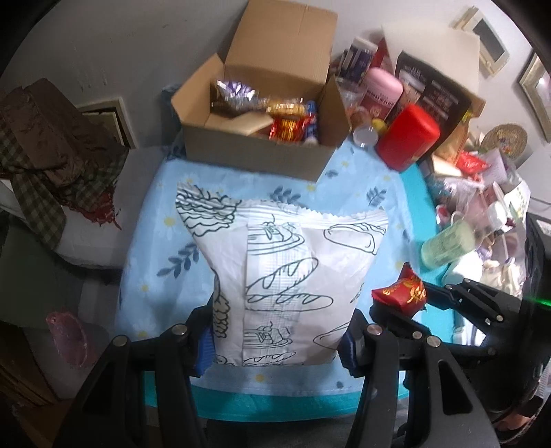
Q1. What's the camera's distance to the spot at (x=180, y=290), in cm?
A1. 24.0 cm

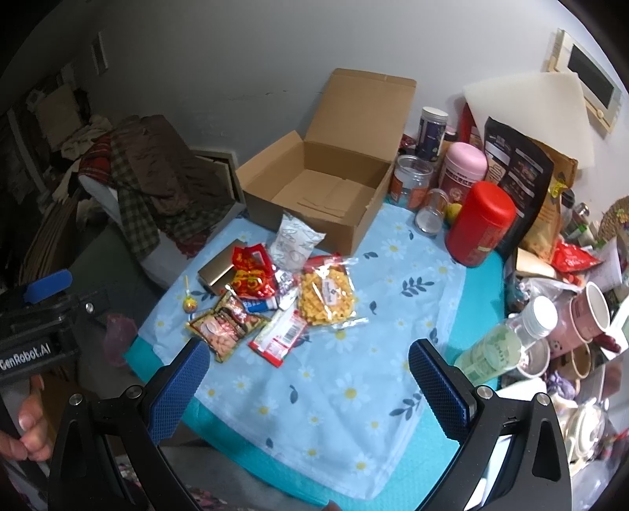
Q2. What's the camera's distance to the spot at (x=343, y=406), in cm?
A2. 28.2 cm

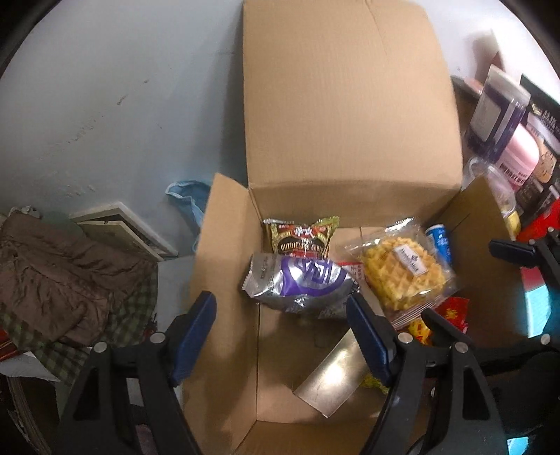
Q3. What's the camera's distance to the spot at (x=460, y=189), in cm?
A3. 16.7 cm

